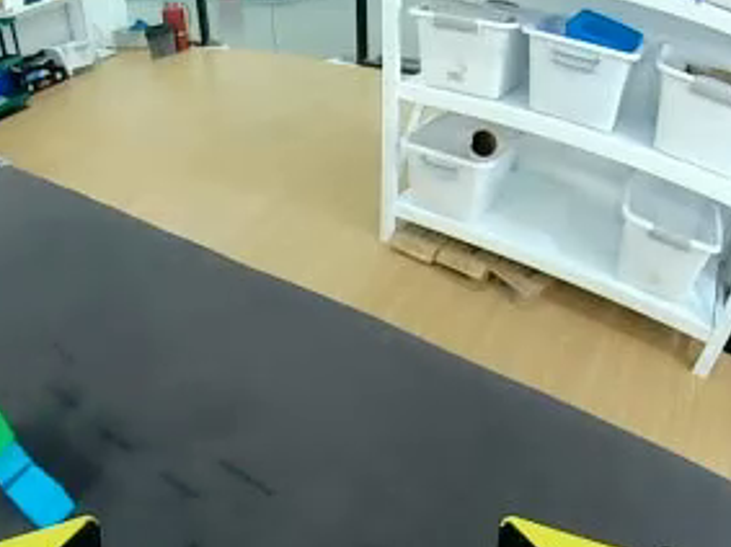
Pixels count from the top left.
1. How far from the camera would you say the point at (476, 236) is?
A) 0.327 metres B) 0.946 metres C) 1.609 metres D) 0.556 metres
C) 1.609 metres
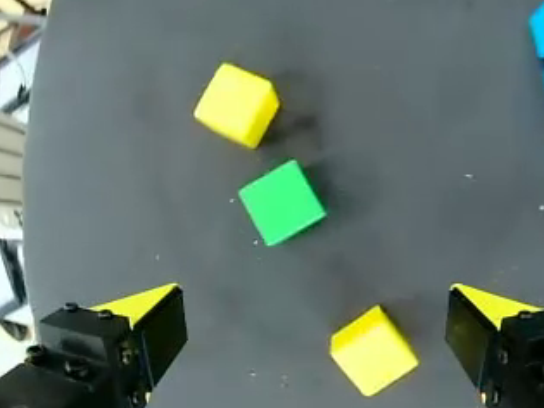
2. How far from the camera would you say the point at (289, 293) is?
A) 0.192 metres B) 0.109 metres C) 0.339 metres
A) 0.192 metres
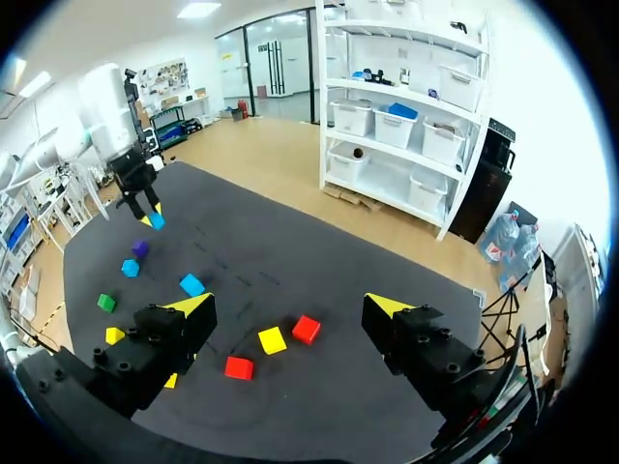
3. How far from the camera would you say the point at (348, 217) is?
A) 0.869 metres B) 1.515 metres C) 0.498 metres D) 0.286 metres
B) 1.515 metres
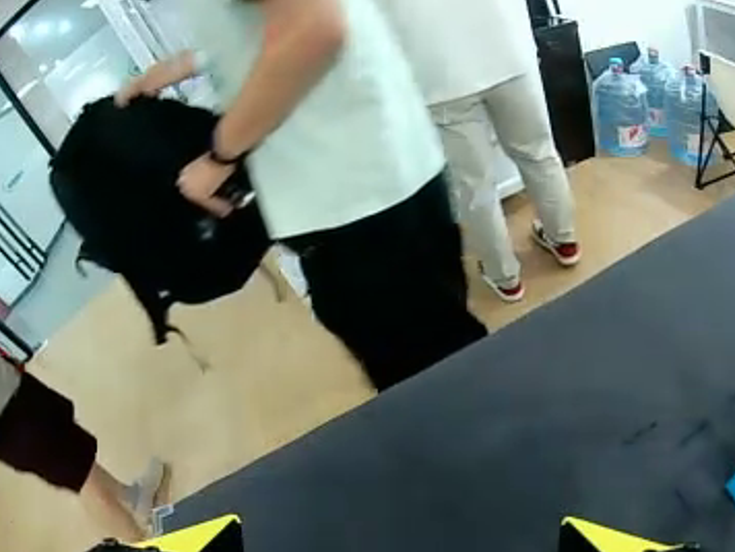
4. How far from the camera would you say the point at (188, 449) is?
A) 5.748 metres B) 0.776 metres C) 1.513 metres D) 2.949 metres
C) 1.513 metres
